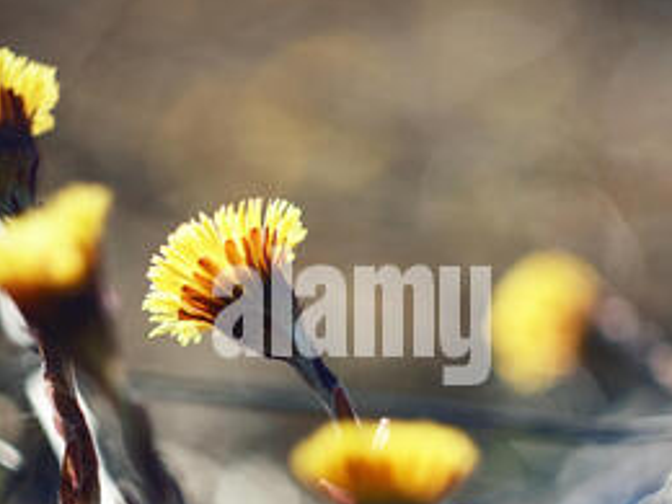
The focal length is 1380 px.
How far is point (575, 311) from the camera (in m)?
0.29
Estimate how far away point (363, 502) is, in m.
0.18
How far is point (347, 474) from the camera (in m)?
0.18
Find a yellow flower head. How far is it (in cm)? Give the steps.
Position in the image: (386, 463)
Endpoints: (290, 463), (476, 461)
Span in the image = sqrt((476 - 290)^2 + (463 - 461)^2) = 186 px
True span: about 2.5 cm
Depth = focal length * true span / span in the image = 1380 * 2.5 / 186 = 18.5 cm
